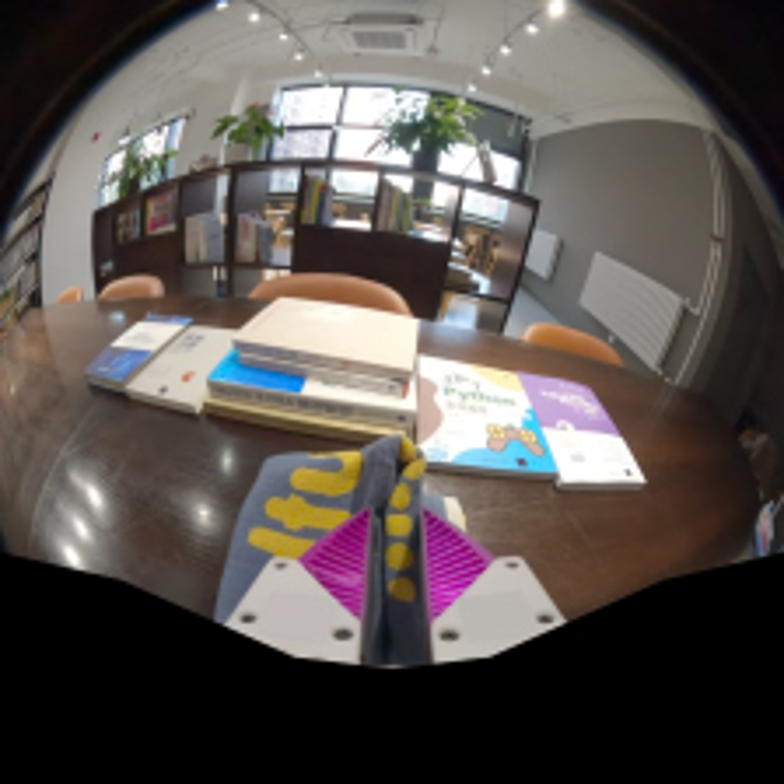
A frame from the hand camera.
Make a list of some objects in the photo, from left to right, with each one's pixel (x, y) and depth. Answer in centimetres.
- thick white book: [176, 379]; 36.3 cm
- white and blue book: [232, 383]; 32.9 cm
- thick white book: [316, 334]; 37.4 cm
- orange chair: [341, 288]; 72.3 cm
- thick white book: [386, 386]; 35.1 cm
- white and blue book: [470, 418]; 40.5 cm
- dark wooden bookshelf: [516, 211]; 138.8 cm
- orange chair: [544, 334]; 74.9 cm
- white radiator: [544, 250]; 390.4 cm
- purple and white book: [589, 449]; 38.0 cm
- white radiator: [645, 316]; 192.1 cm

